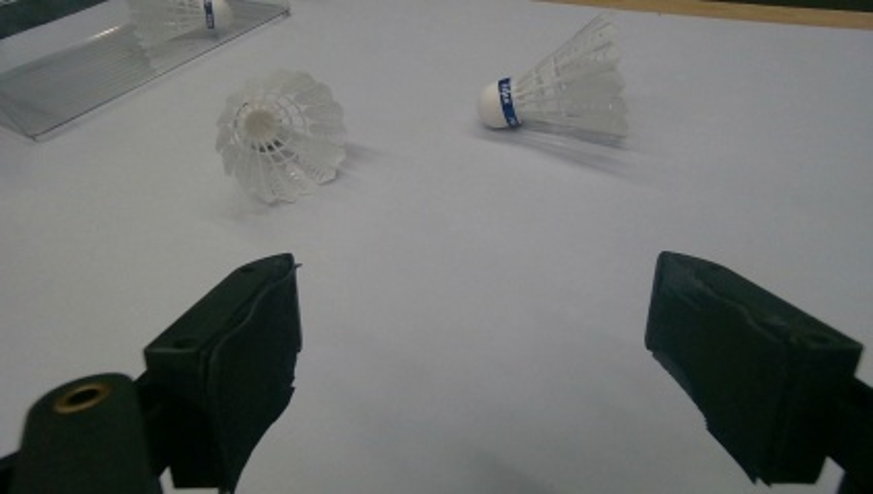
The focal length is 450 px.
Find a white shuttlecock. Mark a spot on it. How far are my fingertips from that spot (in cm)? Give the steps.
Where the fingertips would meet: at (471, 281), depth ≈ 11.2 cm
White shuttlecock: at (281, 145), depth ≈ 22.0 cm
Forward = object depth - fingertip depth = 22.0 - 11.2 = 10.8 cm
Right of the fingertips ≈ -8.5 cm
Down from the fingertips ≈ -5.9 cm
Straight-line distance = √(forward² + right² + down²) = √(10.8² + (-8.5)² + (-5.9)²) = 15.0 cm
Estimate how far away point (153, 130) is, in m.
0.295
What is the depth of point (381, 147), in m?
0.255
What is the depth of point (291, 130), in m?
0.217
